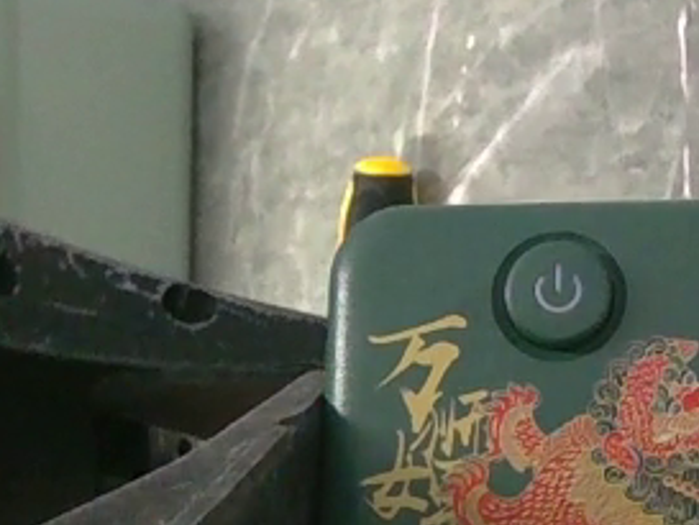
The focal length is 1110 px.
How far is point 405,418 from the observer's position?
130 mm

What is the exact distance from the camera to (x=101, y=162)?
1.816ft

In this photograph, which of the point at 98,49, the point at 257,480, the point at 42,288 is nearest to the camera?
the point at 257,480

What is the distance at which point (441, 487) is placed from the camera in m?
0.126

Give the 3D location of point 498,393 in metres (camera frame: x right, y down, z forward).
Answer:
(0.017, 0.015, 0.128)

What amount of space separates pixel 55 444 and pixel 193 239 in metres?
0.400

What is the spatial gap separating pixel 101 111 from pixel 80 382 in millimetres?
372

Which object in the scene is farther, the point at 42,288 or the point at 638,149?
the point at 638,149

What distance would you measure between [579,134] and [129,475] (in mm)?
203

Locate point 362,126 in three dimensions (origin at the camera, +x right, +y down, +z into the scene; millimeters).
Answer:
(7, -56, 469)

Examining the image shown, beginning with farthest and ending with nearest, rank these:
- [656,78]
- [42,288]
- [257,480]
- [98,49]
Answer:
1. [98,49]
2. [656,78]
3. [42,288]
4. [257,480]

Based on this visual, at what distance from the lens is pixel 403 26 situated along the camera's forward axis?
442mm

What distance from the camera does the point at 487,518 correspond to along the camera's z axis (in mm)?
124

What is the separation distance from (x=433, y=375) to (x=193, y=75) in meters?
0.479

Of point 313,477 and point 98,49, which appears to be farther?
point 98,49

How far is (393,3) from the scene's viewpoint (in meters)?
0.448

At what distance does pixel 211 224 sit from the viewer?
582mm

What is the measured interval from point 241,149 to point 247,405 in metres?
0.356

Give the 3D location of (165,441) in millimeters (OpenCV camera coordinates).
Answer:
(-33, 34, 224)

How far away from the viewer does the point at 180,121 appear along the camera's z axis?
582mm

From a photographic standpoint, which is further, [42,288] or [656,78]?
[656,78]

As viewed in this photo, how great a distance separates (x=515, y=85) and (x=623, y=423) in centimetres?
27.8

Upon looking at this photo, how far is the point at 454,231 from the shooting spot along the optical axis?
0.444 feet
